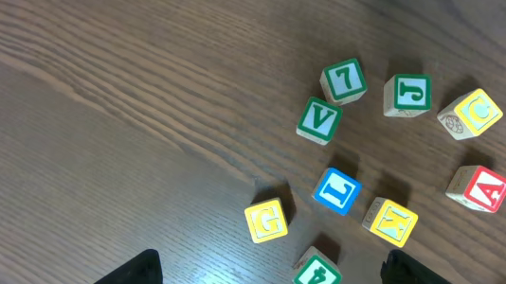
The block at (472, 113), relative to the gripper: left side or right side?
right
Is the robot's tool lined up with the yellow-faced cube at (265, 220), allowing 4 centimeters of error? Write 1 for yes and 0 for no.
0
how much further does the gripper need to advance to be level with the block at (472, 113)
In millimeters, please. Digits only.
171
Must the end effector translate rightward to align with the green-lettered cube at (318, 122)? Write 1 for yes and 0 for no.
1
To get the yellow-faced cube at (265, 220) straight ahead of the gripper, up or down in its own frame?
down
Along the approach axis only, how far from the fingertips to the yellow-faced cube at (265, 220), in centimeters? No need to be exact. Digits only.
14
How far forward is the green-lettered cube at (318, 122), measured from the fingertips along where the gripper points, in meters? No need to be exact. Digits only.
0.17
